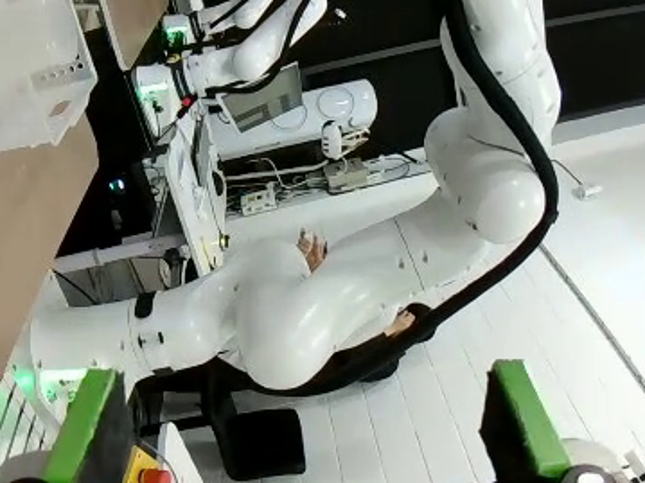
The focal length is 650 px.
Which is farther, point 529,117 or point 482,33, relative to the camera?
point 529,117

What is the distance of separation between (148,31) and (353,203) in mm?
3020

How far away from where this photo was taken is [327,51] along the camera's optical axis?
456.6 centimetres

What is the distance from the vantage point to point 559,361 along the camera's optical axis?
3.151 m

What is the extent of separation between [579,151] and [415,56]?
4.907 ft

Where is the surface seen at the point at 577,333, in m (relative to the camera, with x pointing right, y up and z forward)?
(1.360, -0.502, 3.283)

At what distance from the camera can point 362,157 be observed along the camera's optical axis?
5200 millimetres

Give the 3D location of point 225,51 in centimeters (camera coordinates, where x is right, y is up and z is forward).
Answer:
(-29.3, 57.3, 189.2)

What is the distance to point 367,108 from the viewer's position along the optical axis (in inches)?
140.61

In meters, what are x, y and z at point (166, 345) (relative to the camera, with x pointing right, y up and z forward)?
(-0.202, -0.137, 0.824)

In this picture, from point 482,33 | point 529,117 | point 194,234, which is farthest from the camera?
point 194,234

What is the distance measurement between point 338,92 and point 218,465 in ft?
6.688

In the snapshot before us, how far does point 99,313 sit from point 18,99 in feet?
1.294

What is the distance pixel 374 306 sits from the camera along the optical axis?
78.2cm

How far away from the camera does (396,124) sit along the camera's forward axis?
5037 mm

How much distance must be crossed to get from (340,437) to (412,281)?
8.067ft

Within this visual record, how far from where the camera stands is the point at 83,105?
0.639 m

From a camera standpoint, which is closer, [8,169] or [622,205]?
[8,169]

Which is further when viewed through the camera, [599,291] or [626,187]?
[626,187]

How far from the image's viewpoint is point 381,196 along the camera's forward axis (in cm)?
495.7

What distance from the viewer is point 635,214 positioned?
400.5 centimetres

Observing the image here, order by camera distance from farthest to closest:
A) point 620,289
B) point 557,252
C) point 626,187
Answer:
point 626,187, point 557,252, point 620,289

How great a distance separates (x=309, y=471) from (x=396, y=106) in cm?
300.3
